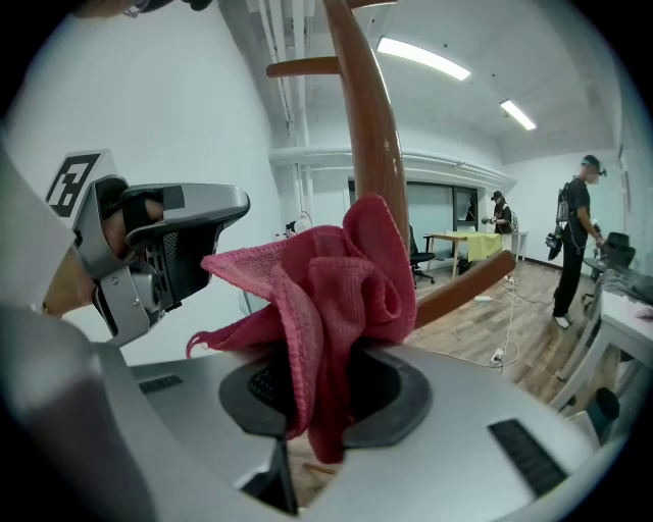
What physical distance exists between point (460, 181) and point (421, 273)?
2395mm

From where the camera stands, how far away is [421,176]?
2515 mm

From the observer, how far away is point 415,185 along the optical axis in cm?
284.1

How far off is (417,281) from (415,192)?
1.928 m

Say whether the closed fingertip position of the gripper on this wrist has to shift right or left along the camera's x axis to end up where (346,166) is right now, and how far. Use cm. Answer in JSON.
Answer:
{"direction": "right", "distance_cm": 36.8}

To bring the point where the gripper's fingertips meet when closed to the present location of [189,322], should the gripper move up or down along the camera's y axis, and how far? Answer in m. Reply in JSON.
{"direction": "down", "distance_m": 0.208}

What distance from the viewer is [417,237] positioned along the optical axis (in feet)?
10.089

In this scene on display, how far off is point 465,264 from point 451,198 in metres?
1.785

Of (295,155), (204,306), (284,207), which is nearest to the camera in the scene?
(204,306)

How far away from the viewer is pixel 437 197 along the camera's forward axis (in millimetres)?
2948

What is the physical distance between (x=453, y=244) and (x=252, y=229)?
13.946 ft

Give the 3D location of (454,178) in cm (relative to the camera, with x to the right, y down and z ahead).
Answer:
(282.4, -178.4, 255.9)

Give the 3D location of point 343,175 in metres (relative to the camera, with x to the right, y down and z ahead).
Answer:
(0.308, -1.447, 2.436)

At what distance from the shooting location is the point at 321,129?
2.067 metres

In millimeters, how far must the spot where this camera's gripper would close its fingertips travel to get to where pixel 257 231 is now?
1520

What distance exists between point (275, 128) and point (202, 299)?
272.8 cm

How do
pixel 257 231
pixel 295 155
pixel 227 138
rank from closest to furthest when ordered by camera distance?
pixel 227 138
pixel 257 231
pixel 295 155

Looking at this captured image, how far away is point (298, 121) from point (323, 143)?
0.517 meters

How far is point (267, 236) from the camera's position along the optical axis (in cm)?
170.6

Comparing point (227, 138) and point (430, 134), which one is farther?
point (430, 134)

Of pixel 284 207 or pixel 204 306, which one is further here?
pixel 284 207

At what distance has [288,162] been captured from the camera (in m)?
2.058

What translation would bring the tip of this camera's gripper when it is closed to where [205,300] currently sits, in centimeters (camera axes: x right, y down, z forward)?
(-57.5, 14.1, 52.3)

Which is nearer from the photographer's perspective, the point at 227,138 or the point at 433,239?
the point at 227,138

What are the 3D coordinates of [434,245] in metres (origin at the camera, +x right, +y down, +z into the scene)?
(2.512, -0.351, 3.130)

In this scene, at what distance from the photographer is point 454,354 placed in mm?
933

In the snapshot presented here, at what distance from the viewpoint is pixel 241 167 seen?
1097 millimetres
